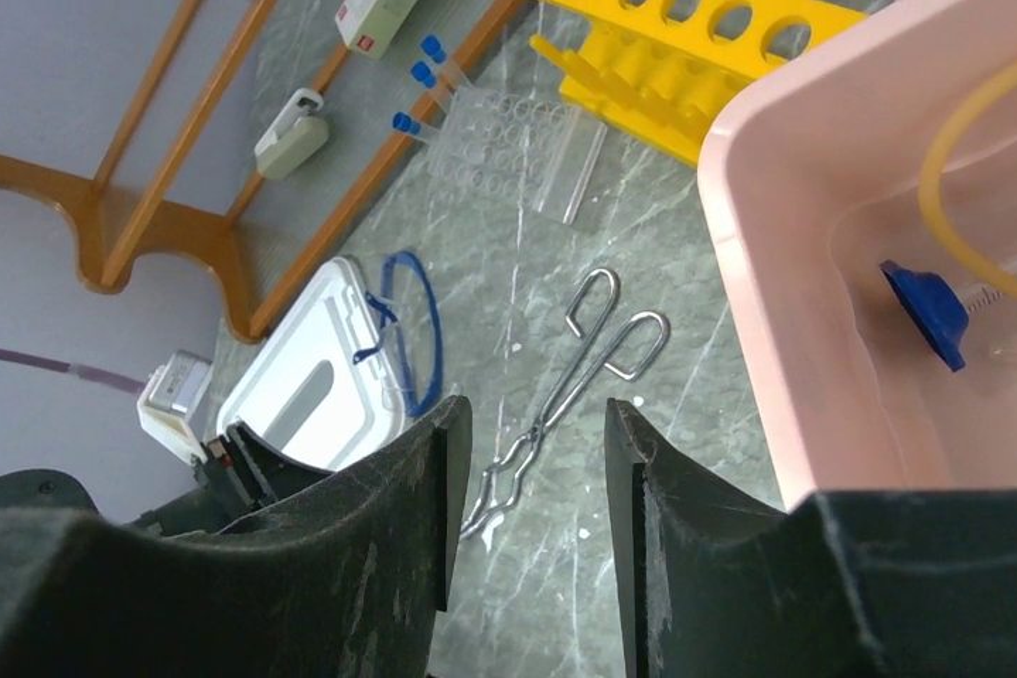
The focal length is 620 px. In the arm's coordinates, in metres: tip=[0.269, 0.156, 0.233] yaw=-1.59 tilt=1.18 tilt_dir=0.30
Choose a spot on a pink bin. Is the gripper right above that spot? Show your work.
Pink bin: pixel (877, 422)
Going straight down, the gripper lands at: (809, 439)
Error right in the picture ≈ 0.043 m
Error up in the picture ≈ 0.005 m
Picture right, in the arm's axes = (cos(yaw), sin(yaw)) = (cos(-1.59), sin(-1.59)) = (-0.019, -1.000)
Picture up, in the arm's axes = (-sin(yaw), cos(yaw)) = (1.000, -0.019)
Move = error right · picture right + error up · picture up = 0.043 · (-0.019, -1.000) + 0.005 · (1.000, -0.019) = (0.004, -0.043) m
New position = tip + move = (0.269, 0.156) + (0.004, -0.043) = (0.273, 0.113) m
Distance to move = √(0.004² + (-0.043)²) = 0.043 m
Lined up (within 0.02 m)? 0.043 ≥ 0.02, so no
